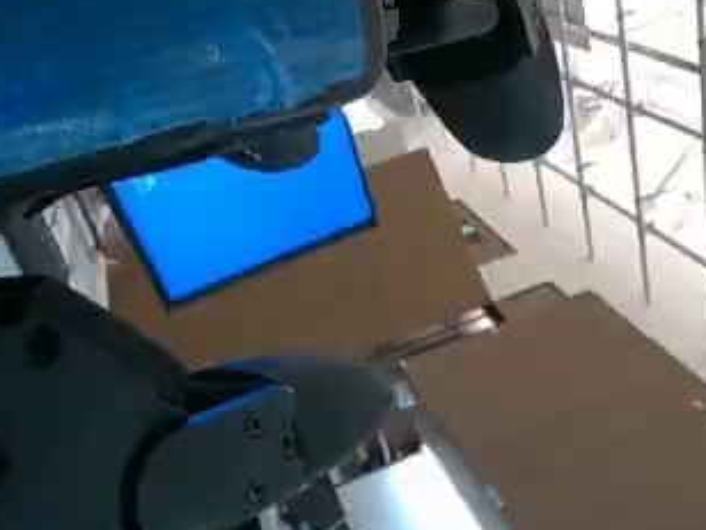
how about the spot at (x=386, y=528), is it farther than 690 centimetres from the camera no
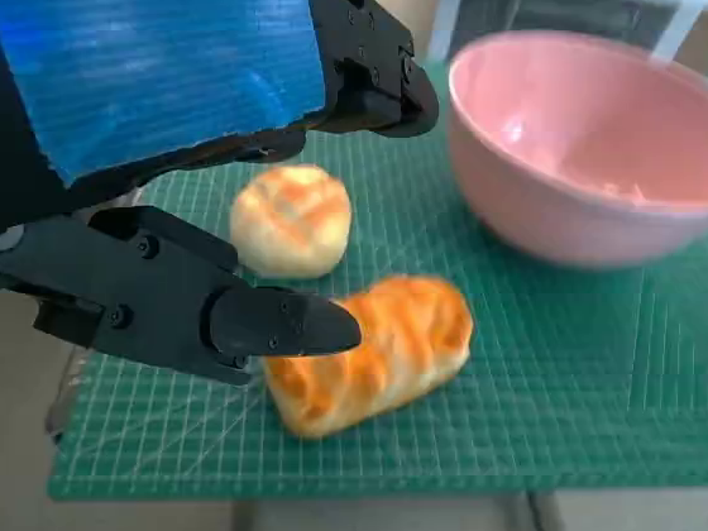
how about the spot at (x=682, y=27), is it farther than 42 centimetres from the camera yes
